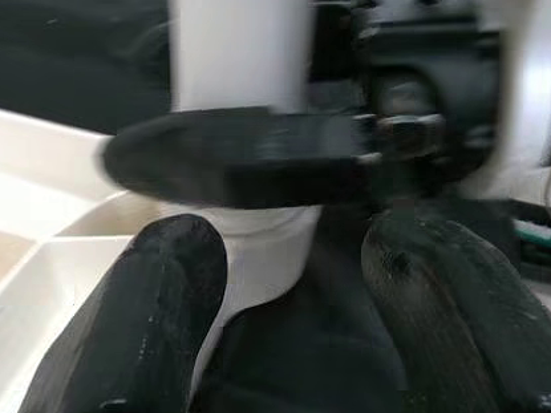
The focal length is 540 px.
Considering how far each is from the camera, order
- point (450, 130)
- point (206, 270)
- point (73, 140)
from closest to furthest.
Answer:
point (206, 270) < point (450, 130) < point (73, 140)

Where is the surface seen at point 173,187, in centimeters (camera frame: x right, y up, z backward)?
(-2.7, 0.5, -14.4)

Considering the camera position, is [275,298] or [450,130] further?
[275,298]

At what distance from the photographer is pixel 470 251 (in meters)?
0.076

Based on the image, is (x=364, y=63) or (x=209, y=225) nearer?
(x=209, y=225)

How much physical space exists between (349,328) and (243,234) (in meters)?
0.075

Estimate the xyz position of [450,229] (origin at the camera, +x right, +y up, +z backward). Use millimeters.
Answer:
(26, -3, -83)

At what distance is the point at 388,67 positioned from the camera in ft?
0.446

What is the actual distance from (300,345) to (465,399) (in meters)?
0.166

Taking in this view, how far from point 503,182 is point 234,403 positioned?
126 millimetres

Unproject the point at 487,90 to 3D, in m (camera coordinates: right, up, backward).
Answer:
(0.050, 0.027, -0.131)

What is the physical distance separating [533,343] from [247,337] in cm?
17.3

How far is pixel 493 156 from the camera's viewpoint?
0.137 m

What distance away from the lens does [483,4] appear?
133 mm

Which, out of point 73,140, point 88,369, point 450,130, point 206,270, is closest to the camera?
point 88,369

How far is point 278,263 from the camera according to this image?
21.4 centimetres

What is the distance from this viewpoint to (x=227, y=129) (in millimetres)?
135

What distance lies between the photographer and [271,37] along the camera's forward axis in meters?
0.143

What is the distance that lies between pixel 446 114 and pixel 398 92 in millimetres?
12

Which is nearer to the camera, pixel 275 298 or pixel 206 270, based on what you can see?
pixel 206 270

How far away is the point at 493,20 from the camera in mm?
131

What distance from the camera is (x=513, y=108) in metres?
0.129

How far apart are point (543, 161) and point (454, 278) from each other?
0.289ft
